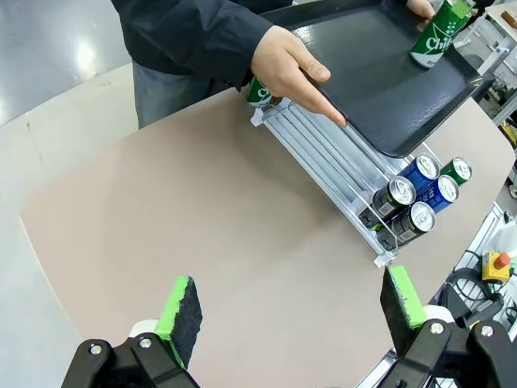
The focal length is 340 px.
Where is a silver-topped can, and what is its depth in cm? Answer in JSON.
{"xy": [399, 194], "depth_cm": 52.2}
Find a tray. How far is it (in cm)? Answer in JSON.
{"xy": [363, 34], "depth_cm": 55.0}
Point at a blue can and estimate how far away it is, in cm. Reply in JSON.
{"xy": [440, 194], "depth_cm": 52.7}
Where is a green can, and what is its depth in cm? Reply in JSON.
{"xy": [450, 18], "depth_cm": 42.8}
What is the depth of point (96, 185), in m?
0.540
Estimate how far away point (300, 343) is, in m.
0.503
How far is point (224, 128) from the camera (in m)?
0.651
